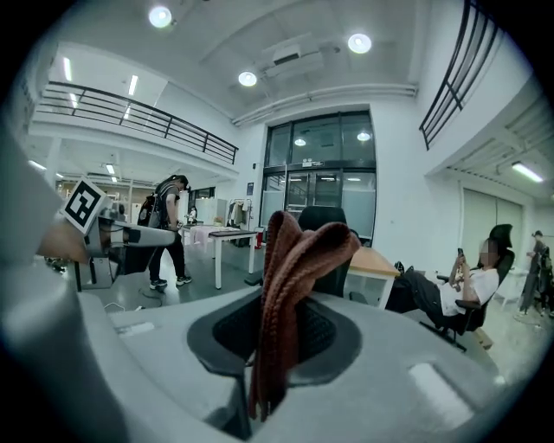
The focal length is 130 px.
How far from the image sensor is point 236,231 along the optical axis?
186.5 centimetres

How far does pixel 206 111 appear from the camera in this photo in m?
3.144

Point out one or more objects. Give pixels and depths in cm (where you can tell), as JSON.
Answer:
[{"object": "chair", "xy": [318, 215], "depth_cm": 91.0}, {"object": "folded cloth", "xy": [289, 293]}]

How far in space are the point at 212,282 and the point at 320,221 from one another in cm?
170.4

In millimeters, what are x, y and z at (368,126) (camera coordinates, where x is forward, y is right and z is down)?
(2775, 2548, -2747)

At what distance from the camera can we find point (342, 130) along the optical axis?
10.245 feet

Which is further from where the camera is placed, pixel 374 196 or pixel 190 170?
pixel 190 170

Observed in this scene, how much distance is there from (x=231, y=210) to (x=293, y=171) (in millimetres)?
2315

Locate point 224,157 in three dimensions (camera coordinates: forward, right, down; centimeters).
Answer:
(418.3, -191.1, -233.6)

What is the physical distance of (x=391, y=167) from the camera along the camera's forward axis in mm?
2346

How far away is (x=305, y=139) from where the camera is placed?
3686mm

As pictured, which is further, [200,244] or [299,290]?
[200,244]

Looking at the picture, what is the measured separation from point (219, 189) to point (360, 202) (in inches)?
197.39

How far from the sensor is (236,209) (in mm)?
3933

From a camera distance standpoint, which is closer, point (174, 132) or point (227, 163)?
point (174, 132)

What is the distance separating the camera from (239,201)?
4082mm

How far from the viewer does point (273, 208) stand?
163.09 inches

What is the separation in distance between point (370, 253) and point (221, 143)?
512.5 cm
